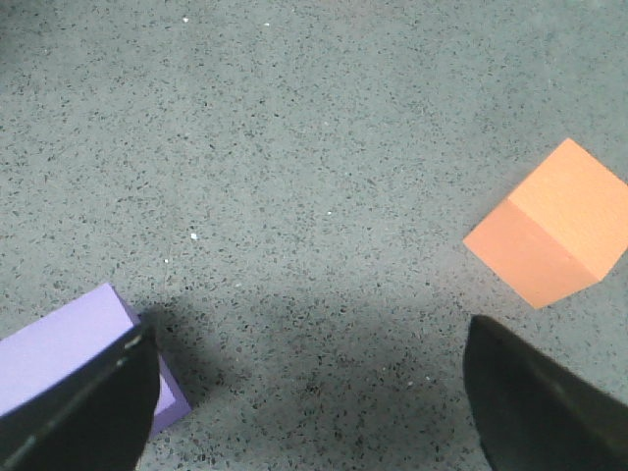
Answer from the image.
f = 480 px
Question: Suppose the camera were aimed squarely at the orange cube at (552, 239). Which way, left or right, should it pan to center the block at (57, 343)?
Answer: left

Question: Which direction, left or right, in the image should the block at (57, 343) be carried to place it onto the orange cube at (552, 239)?
Answer: right

